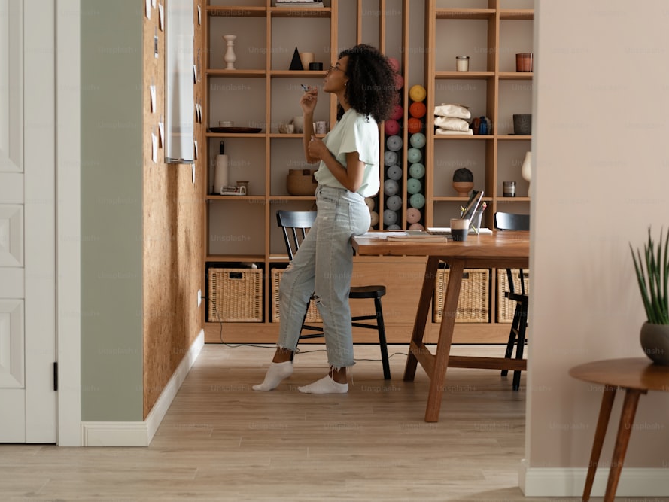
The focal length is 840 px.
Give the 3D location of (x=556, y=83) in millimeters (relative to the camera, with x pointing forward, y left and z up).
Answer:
(2510, -668, 503)

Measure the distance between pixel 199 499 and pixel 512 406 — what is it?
1.70 metres

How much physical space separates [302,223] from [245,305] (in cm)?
88

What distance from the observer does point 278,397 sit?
3.81 m

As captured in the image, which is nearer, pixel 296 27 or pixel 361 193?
pixel 361 193

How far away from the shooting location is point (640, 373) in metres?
2.28

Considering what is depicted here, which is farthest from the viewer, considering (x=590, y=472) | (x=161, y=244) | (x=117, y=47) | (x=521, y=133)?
(x=521, y=133)

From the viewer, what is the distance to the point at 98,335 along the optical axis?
9.84ft

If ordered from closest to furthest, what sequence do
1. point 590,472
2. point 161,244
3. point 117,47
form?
point 590,472 → point 117,47 → point 161,244

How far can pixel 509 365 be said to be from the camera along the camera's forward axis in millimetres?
3673

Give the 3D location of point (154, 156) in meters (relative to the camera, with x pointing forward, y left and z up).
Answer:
(3.23, 0.69, 0.37)

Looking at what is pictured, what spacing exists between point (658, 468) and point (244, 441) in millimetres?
1452

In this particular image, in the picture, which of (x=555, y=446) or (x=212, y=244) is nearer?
(x=555, y=446)

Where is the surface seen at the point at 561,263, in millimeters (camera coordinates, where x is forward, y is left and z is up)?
(2557, -697, -39)

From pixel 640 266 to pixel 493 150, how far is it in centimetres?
288

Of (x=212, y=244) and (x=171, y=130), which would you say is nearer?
(x=171, y=130)

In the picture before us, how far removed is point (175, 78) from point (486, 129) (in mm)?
2312

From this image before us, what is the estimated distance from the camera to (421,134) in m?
5.26

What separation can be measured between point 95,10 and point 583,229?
1.80m

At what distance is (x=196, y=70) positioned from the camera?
4638 mm

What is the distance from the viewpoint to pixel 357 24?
5190mm

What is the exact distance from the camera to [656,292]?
8.15 feet

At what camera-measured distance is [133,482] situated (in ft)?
8.75
